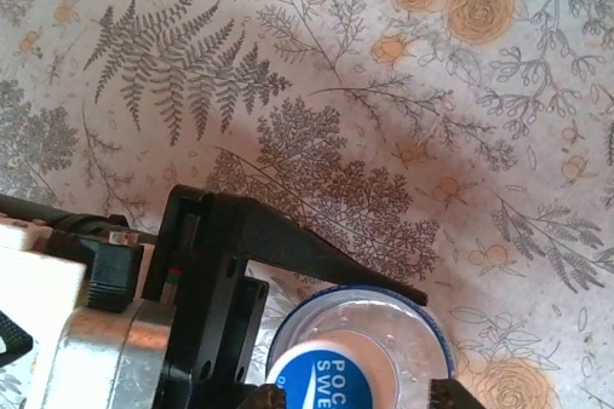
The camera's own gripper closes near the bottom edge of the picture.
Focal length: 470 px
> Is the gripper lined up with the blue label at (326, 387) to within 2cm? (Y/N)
Y.
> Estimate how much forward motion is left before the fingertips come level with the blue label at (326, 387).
Still 1.1cm.
